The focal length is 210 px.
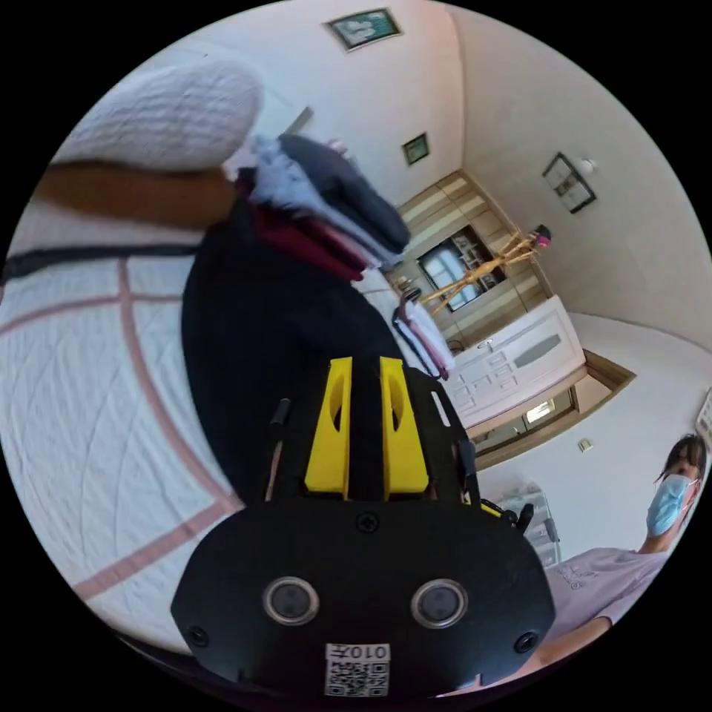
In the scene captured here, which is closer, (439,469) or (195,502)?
(439,469)

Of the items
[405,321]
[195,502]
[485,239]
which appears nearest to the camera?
[195,502]

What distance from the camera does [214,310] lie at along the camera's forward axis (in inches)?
7.05

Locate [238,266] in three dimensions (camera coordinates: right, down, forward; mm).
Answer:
(-153, -123, 222)

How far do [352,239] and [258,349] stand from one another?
280mm

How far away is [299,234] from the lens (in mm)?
293

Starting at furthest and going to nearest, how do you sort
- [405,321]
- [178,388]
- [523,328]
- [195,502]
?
[523,328] → [405,321] → [178,388] → [195,502]

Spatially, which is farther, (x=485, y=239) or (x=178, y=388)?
(x=485, y=239)

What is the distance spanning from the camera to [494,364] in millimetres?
2141

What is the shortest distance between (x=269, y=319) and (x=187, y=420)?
0.503 ft

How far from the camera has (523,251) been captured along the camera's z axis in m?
1.335

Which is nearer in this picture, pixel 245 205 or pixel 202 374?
pixel 202 374

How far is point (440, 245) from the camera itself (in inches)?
132.57

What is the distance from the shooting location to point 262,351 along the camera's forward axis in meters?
0.212

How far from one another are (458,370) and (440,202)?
10.408 ft

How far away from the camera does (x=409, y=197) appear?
3.117 meters

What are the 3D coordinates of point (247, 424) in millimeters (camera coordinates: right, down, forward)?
(-96, 53, 161)

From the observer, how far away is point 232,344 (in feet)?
0.607

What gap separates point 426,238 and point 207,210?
4.168m

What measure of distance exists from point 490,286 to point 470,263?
571mm

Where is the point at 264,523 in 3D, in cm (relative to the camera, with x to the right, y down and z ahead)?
(-2.6, 4.5, 4.4)

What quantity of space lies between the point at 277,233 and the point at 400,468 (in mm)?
346

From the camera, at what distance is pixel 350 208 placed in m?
0.266
